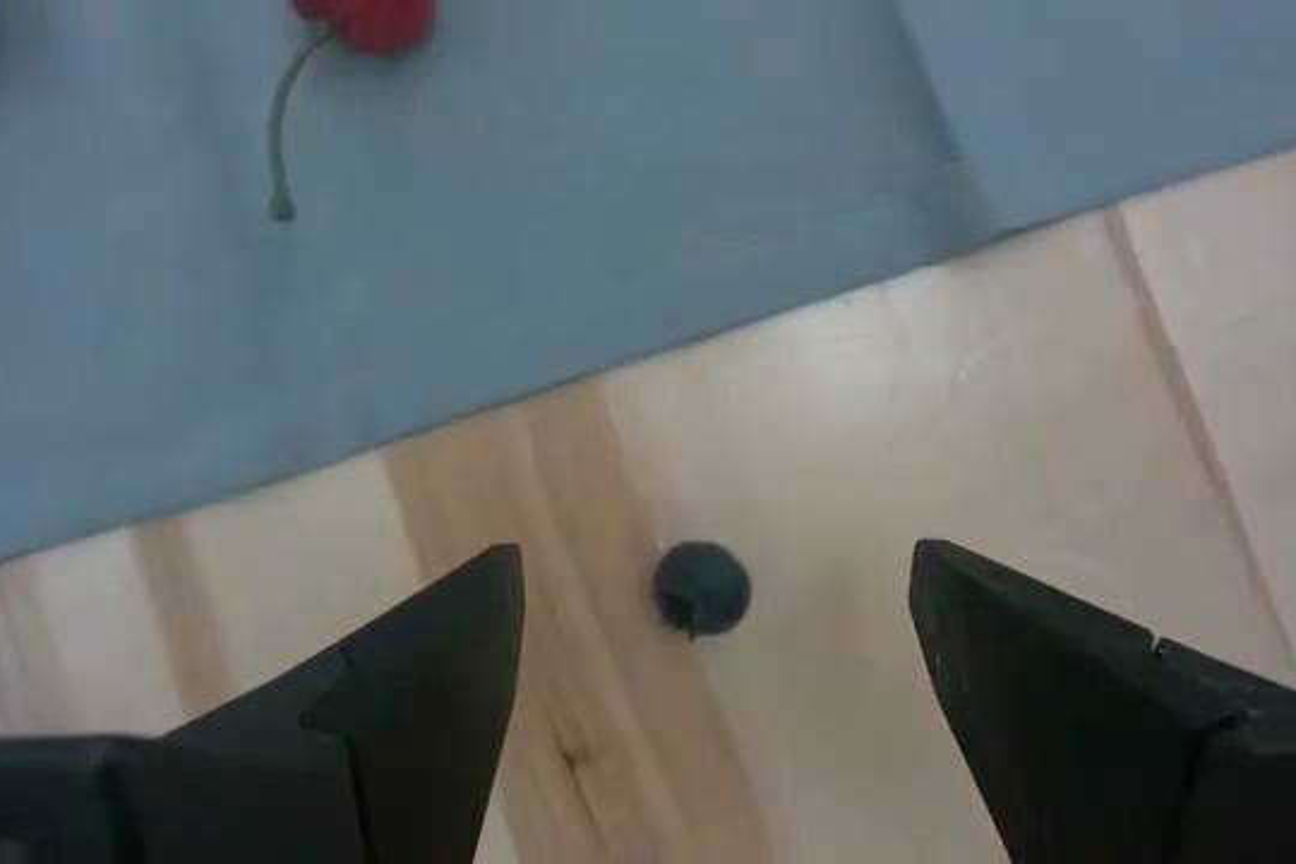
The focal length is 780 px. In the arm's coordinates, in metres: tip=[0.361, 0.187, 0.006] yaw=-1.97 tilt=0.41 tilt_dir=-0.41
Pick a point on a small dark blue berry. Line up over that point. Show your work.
Small dark blue berry: pixel (704, 589)
Going straight down, the gripper lands at: (713, 560)
Gap right in the image: about -0.002 m
Gap up in the image: about -0.005 m
Image right, in the arm's axes = (cos(yaw), sin(yaw)) = (cos(-1.97), sin(-1.97)) = (-0.389, -0.921)
Image up, in the arm's axes = (-sin(yaw), cos(yaw)) = (0.921, -0.389)
Move = gap right * image right + gap up * image up = -0.002 * (-0.389, -0.921) + (-0.005) * (0.921, -0.389) = (-0.004, 0.004) m
Target = tip + move = (0.361, 0.187) + (-0.004, 0.004) = (0.357, 0.191) m
Length of the move = sqrt((-0.004)^2 + 0.004^2) = 0.006 m
Lined up to begin with (within 0.02 m)? 0.006 < 0.02, so yes
